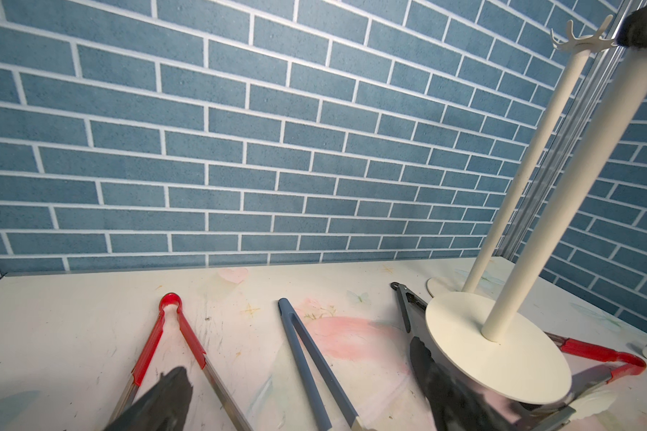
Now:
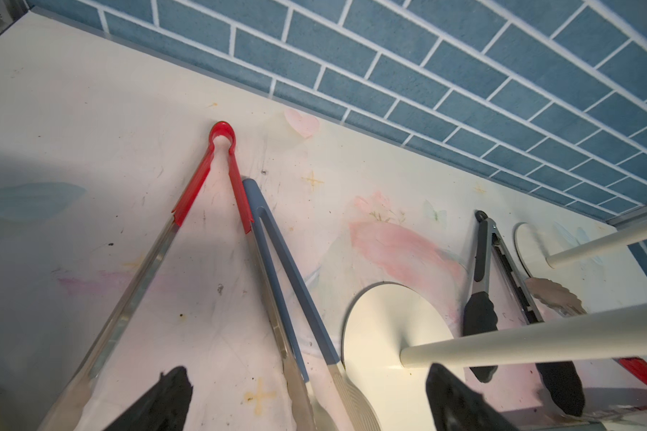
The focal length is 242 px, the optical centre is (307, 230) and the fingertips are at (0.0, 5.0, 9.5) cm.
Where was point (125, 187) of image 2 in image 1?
[80, 375]
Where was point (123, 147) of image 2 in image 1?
[79, 344]
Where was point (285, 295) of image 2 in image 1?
[244, 411]
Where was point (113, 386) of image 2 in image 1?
out of view
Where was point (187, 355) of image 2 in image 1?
out of view
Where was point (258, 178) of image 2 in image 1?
[203, 325]
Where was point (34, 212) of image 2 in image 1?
out of view
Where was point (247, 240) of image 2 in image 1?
[202, 374]
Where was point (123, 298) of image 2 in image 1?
out of view
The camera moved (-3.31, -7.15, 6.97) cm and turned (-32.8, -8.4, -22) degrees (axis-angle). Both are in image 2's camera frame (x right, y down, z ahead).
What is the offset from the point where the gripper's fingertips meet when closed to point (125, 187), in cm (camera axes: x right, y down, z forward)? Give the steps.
Match in image 1: (80, 375)
Lens distortion: small, but non-square pixels can throw off triangulation
Depth ~ 22.1 cm
Right of the camera ~ -16.6 cm
Down from the camera ~ -3.7 cm
From the fingertips = (right, down, depth) - fingertips = (-16.6, -3.7, 22.1) - (0.0, 5.0, 9.5) = (-16.6, -8.7, 12.6) cm
Between the fingers? no
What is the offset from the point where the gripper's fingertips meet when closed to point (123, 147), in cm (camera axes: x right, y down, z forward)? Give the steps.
Match in image 1: (79, 344)
Lens distortion: small, but non-square pixels can throw off triangulation
Depth ~ 23.8 cm
Right of the camera ~ -18.1 cm
Down from the camera ~ -7.7 cm
From the fingertips = (right, down, depth) - fingertips = (-18.1, -7.7, 23.8) - (0.0, 5.0, 9.5) = (-18.1, -12.7, 14.3) cm
Between the fingers? no
